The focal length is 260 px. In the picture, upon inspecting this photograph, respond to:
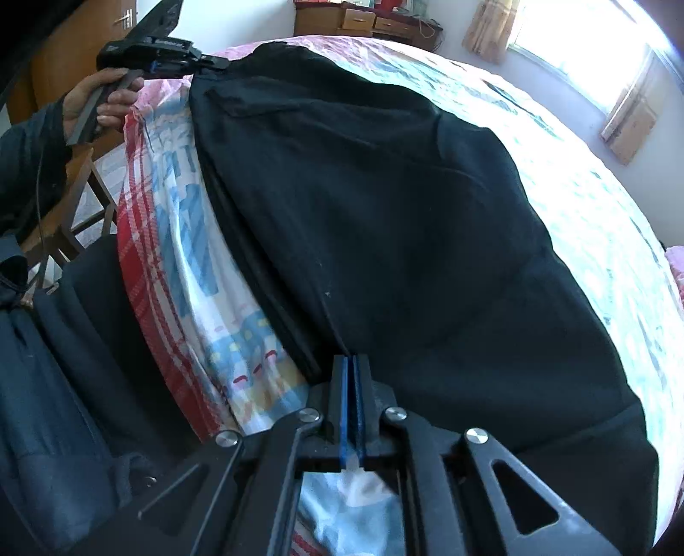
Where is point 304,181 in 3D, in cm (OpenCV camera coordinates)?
(-2.5, -6.9, 14.8)

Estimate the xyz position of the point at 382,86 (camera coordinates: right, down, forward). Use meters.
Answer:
(0.036, -0.195, 0.187)

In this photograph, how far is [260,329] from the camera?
121 millimetres

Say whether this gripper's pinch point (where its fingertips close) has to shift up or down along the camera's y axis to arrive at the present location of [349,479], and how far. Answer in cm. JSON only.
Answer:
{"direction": "down", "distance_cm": 4.8}

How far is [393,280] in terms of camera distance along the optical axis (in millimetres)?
133

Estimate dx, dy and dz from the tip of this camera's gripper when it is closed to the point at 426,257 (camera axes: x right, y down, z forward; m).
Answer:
(0.042, -0.056, 0.006)

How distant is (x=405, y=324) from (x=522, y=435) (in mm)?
96

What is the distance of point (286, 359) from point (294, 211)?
7.9 cm

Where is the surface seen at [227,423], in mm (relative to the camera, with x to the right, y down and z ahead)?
(-57, 62, 106)

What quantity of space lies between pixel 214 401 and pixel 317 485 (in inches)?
2.46

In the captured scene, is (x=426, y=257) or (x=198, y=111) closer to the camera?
(x=426, y=257)

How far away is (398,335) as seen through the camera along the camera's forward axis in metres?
0.126

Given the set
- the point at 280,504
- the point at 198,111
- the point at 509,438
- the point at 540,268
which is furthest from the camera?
the point at 198,111

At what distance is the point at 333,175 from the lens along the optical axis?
6.00 inches

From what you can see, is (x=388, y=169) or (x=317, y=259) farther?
(x=388, y=169)

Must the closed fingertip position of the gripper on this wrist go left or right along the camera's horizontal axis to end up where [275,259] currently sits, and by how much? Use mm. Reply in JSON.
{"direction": "left", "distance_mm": 35}

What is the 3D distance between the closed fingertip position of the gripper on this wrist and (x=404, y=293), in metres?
0.047

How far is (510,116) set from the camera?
373 millimetres

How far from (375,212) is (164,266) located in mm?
133

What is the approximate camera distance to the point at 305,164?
0.508 feet

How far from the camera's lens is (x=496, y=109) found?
37.3cm

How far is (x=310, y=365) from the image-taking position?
11.3 cm

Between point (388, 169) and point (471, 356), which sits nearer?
point (471, 356)

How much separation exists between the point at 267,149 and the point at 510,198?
0.171m

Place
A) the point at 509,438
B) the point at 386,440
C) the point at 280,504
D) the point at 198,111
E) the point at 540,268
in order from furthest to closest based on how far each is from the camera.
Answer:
the point at 198,111, the point at 540,268, the point at 509,438, the point at 386,440, the point at 280,504

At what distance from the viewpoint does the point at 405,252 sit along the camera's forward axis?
13.8cm

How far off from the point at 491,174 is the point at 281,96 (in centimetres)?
18.7
